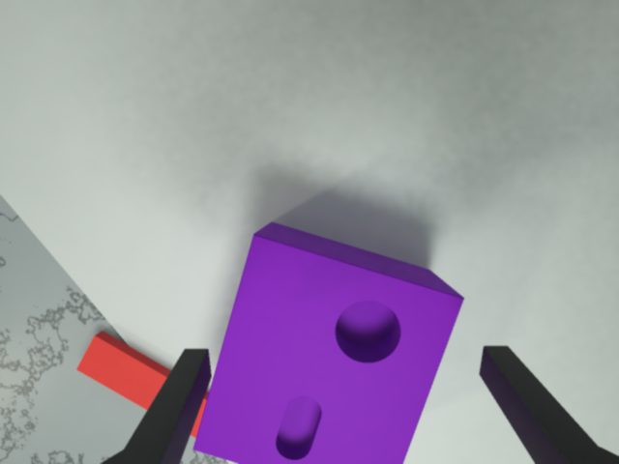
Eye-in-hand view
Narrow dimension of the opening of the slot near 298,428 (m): 0.015
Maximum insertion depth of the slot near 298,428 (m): 0.008
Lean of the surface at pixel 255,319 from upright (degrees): 90
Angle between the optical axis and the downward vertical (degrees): 8
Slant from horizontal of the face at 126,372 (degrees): 0
